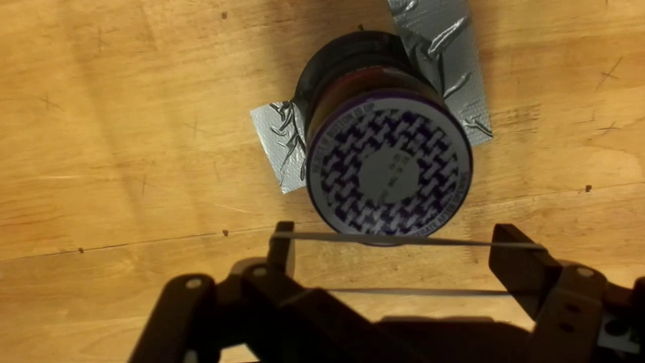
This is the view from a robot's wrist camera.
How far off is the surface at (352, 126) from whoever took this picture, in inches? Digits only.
5.9

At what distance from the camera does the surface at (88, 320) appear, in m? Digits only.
0.364

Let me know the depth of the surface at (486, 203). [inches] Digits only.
11.7

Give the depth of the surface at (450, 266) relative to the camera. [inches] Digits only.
12.7

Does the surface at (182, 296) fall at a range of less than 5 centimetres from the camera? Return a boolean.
False

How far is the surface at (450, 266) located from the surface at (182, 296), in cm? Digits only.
27.1

